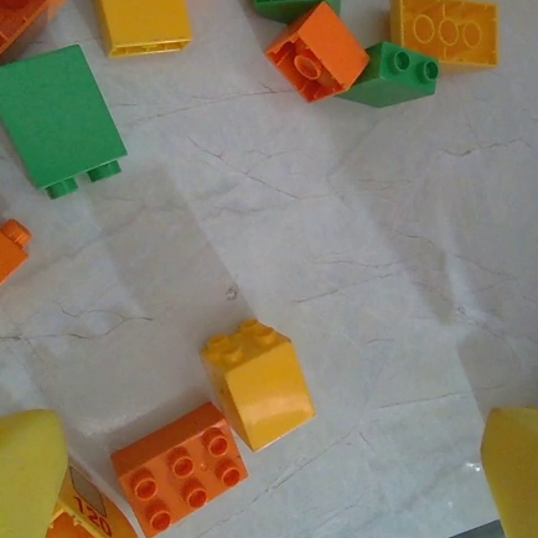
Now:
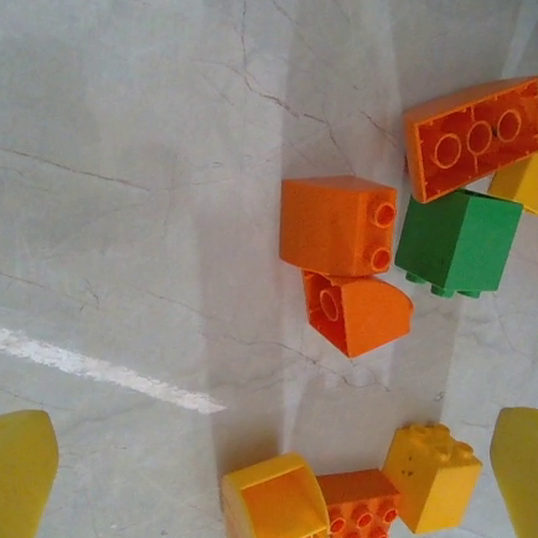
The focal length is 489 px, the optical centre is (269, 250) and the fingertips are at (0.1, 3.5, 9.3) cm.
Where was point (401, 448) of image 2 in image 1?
[210, 369]
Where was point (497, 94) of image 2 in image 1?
out of view
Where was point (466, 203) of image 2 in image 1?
out of view
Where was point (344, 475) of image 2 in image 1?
[165, 428]
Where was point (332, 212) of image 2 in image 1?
out of view
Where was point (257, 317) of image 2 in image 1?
out of view
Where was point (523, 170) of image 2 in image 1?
[98, 6]
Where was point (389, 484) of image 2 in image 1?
[217, 411]
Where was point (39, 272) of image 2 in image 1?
out of view
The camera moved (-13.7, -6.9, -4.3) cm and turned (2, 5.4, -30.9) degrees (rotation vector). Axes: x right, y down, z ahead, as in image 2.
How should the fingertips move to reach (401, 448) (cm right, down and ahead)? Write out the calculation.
Match in image 1: (210, 369)
Lens distortion: small
Corrected for the turn = (210, 369) rotated by (-2, -5.4, 30.9) degrees = (105, 328)
Disparity in x = 105 - 401 = -296 px
Pixels from centre = 105 - 269 = -164 px
Depth = (focal length * move right - pixels from centre * move ahead) / disparity = (489 * (-13.7) - (-164) * (-4.3)) / (-296) = (-6699.3 - 705.2) / (-296) = -7404.5 / (-296) = 25.0 cm
Right of the camera = (x - centre x) * depth / focal length = (401 - 269) * 25.0 / 489 = 6.7 cm
Down from the camera = (y - centre y) * depth / focal length = (448 - 250) * 25.0 / 489 = 10.1 cm
From the fingertips = (right, down, depth) - fingertips = (6.7, 10.1, 25.0) - (0.1, 3.5, 9.3) = (6.6, 6.6, 15.7) cm
Between the fingers? no
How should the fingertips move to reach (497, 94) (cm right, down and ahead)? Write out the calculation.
Match in image 1: out of view, so can't triangulate
Depth ≈ 18.4 cm
Right of the camera = (x - centre x) * depth / focal length = (497 - 269) * 18.4 / 489 = 8.6 cm
Down from the camera = (y - centre y) * depth / focal length = (94 - 250) * 18.4 / 489 = -5.9 cm
From the fingertips = (right, down, depth) - fingertips = (8.6, -5.9, 18.4) - (0.1, 3.5, 9.3) = (8.5, -9.4, 9.1) cm
Between the fingers? no
